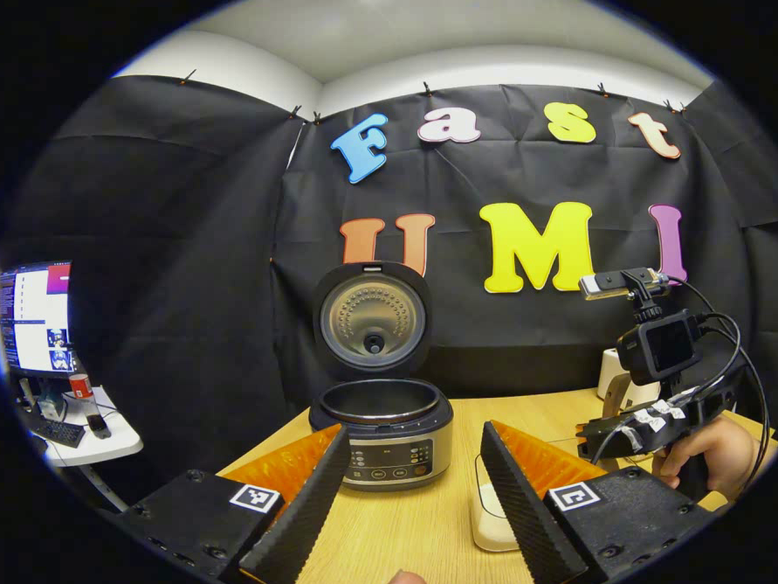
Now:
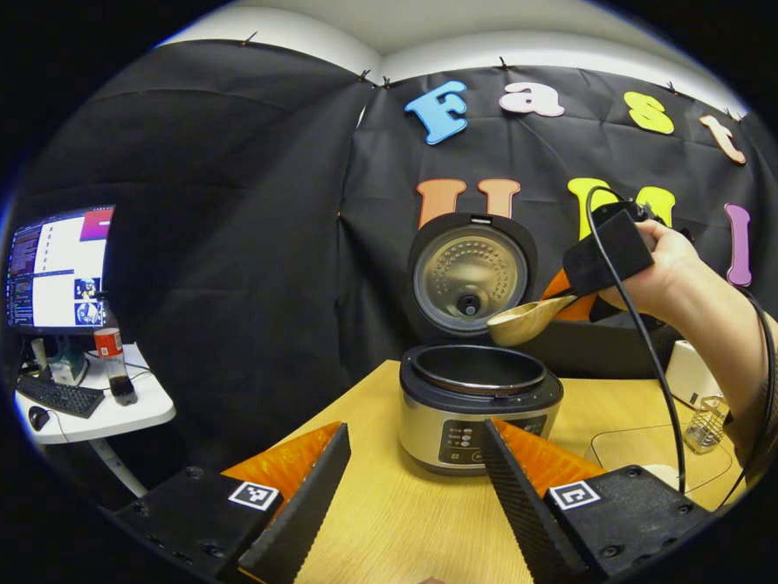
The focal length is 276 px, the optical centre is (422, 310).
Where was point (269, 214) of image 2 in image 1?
[207, 262]
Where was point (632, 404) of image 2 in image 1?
[562, 416]
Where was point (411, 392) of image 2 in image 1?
[317, 427]
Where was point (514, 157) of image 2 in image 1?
[430, 190]
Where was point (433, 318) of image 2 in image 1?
[343, 358]
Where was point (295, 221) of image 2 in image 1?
[231, 267]
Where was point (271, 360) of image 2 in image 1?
[222, 399]
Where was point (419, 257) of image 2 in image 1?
[323, 305]
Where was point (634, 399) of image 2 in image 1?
[565, 410]
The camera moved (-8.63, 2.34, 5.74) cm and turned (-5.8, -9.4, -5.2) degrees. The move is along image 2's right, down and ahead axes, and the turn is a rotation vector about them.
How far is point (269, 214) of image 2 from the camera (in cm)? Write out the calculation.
Same point in image 1: (207, 262)
Lens distortion: too large to triangulate
Depth ~ 68.9 cm
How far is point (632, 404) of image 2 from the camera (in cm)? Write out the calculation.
Same point in image 1: (562, 416)
Lens distortion: too large to triangulate
Depth ~ 46.5 cm
